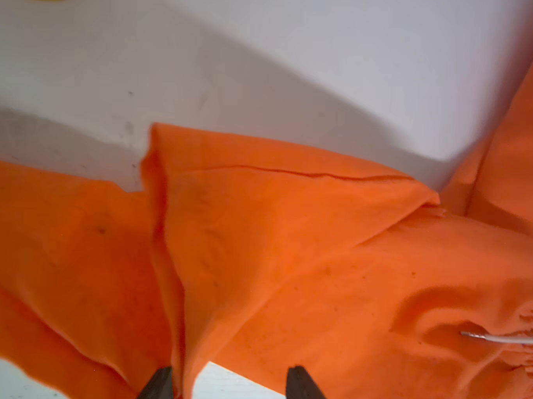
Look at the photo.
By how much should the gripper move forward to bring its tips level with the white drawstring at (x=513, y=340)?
About 7.3 cm.
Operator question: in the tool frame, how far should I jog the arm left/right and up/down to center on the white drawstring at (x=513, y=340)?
The gripper should go 20.1 cm to the right and 6.3 cm down.
